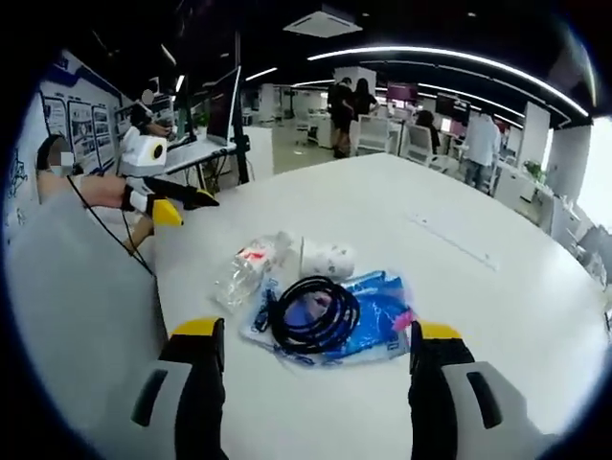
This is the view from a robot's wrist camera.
<question>How much extra distance from the camera does the point at (193, 230) have compared with the blue packet @ (382, 311)? (Unit: mm)</question>
<answer>I'd say 206 millimeters.</answer>
<question>Ranking the roll @ (328, 259) and the point at (393, 304) by distance from the camera, which comes out farther?</question>
<answer>That's the roll @ (328, 259).</answer>
<question>Check whether the distance from the camera to the point at (333, 297) exceeds 470 millimeters. Answer yes or no.</question>
<answer>no</answer>
<question>What's the as-the-crow-flies distance from the blue packet @ (382, 311) to the roll @ (328, 259)? (Unit: mm)</question>
<answer>I'd say 106 millimeters.</answer>
<question>How much is the distance from the point at (193, 230) to the point at (459, 229)? (Unit: mm)</question>
<answer>approx 682 millimeters</answer>
<question>depth from camera for the point at (222, 85)
(Unit: mm)</question>
<answer>It's about 517 millimeters away.</answer>
